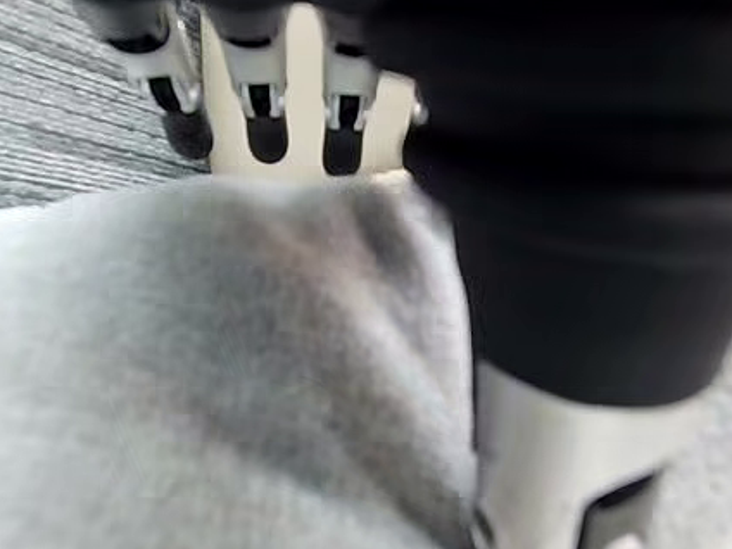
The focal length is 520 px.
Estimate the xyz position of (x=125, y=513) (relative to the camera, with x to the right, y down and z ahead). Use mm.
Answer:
(-34, 33, 72)

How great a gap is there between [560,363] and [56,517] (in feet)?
0.226

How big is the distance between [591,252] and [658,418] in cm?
2.6

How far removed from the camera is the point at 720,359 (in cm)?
6.5

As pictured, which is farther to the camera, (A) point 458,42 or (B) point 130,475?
(B) point 130,475

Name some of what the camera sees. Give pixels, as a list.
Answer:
- cushion [113,406]

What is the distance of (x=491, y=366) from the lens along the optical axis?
0.229 feet

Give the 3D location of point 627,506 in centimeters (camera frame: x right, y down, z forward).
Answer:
(3.6, 3.2, 7.5)

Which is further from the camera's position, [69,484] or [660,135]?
[69,484]

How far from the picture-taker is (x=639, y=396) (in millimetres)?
63

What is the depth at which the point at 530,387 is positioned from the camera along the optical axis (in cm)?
6.6

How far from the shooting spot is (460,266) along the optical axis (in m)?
0.068

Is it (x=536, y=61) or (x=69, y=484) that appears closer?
(x=536, y=61)

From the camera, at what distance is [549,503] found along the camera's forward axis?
0.075 meters

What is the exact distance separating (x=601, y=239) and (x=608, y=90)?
0.046 feet

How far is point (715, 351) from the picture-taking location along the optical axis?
6.3 cm

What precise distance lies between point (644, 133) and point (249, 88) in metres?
0.142

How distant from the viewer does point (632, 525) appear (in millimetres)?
78
